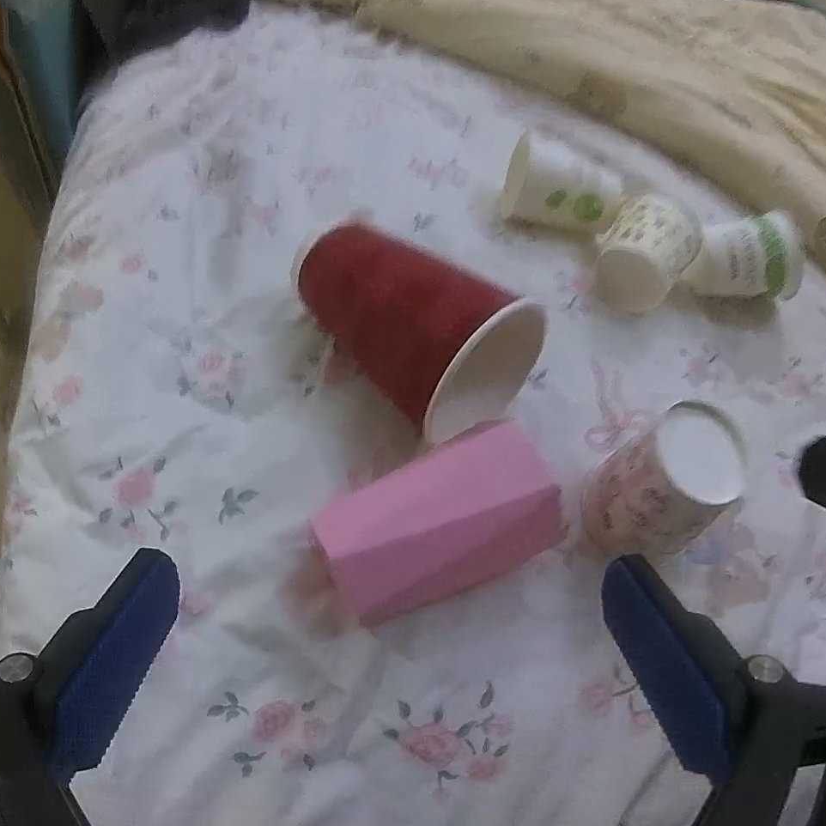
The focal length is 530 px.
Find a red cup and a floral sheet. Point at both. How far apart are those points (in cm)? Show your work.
Red cup: pixel (450, 343), depth ≈ 21.8 cm
Floral sheet: pixel (469, 762), depth ≈ 18.6 cm
Difference across the image ≈ 17.7 cm
Depth difference = 21.8 − 18.6 = 3.2 cm
Straight-line distance = √(difference across the image² + depth difference²) = √(17.7² + 3.2²) = 18.0 cm
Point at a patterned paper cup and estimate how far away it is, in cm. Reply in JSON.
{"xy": [665, 487], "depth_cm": 20.0}
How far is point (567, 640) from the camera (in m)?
0.22
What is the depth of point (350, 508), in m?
0.21
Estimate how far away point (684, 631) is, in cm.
7.7
